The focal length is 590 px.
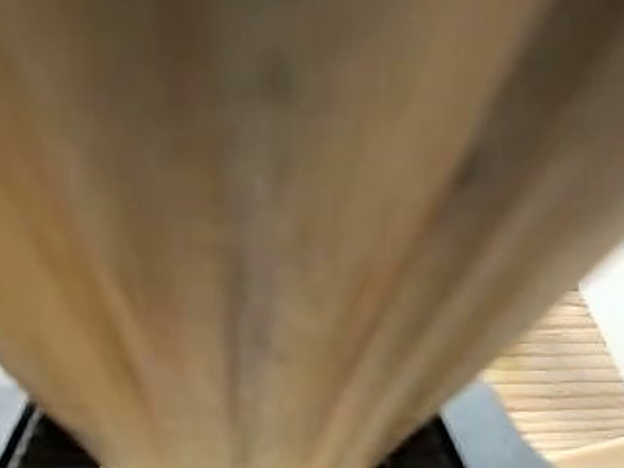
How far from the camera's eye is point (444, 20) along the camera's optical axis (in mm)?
36

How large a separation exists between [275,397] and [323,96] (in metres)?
0.03

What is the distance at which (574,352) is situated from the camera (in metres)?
0.26

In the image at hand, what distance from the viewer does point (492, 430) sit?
7.0 cm

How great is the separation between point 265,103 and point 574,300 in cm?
28.0

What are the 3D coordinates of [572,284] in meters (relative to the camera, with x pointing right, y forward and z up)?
(0.024, 0.058, -0.005)

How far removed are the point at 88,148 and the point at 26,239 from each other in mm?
11

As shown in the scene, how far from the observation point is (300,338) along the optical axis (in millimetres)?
53

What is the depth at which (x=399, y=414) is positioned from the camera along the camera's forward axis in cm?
6.9

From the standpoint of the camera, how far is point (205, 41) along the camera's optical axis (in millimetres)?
34

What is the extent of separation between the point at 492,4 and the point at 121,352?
0.136 feet

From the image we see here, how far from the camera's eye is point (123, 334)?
5.3cm

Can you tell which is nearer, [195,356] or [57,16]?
[57,16]

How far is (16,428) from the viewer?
65 mm

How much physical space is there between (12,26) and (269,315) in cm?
2.8

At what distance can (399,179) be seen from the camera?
4.2 cm

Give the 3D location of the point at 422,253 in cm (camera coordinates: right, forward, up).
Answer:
(0.9, 4.7, -0.2)

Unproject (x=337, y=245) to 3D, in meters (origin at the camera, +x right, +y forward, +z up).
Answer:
(0.002, 0.045, -0.001)
